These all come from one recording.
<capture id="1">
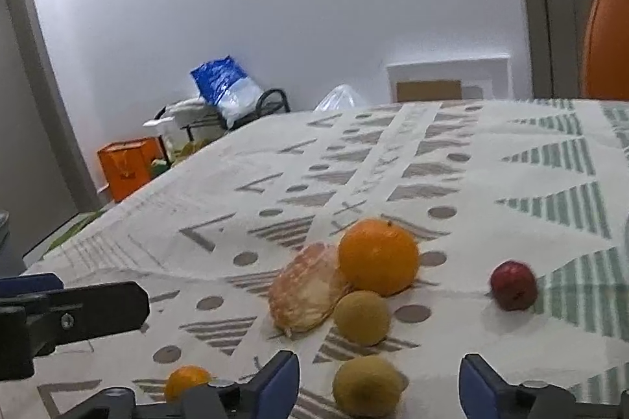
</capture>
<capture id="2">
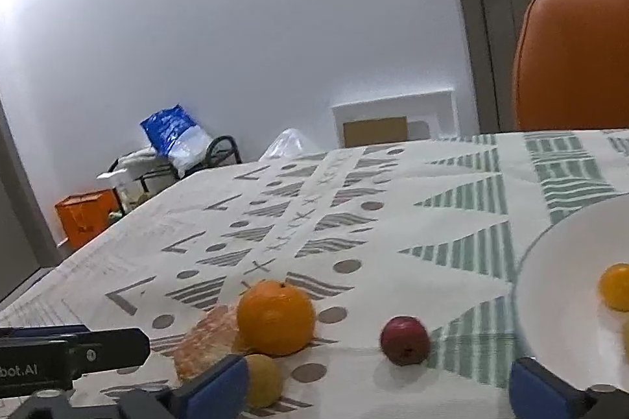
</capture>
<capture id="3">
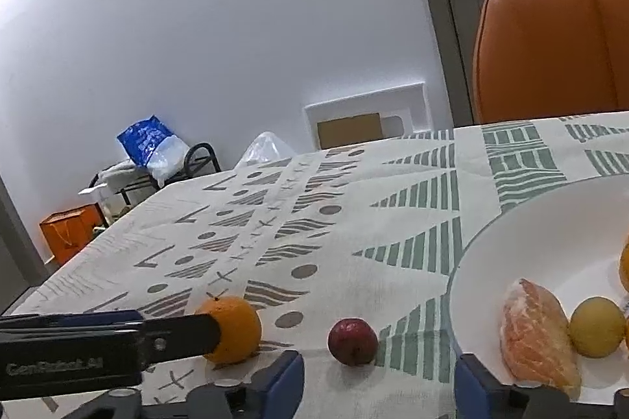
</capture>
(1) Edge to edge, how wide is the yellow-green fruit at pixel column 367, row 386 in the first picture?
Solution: 2.7 centimetres.
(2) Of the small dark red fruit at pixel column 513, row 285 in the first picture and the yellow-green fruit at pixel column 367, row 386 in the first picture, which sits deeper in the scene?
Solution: The small dark red fruit.
